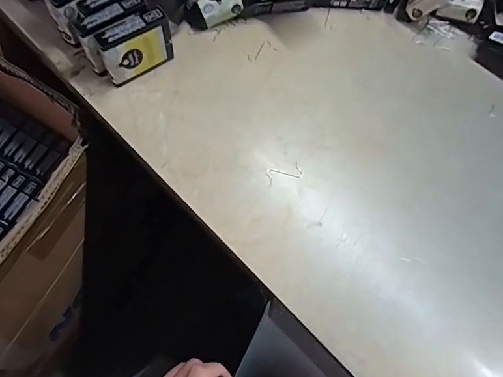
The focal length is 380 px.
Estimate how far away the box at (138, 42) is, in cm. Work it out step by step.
Edges: (103, 62), (170, 28)
Physical size ≈ 7.7 cm
Size in pixels = √((170 - 103)² + (62 - 28)²) = 75 px
Distance from the camera = focal length × physical size / size in pixels = 380 × 7.7 / 75 = 39.0 cm
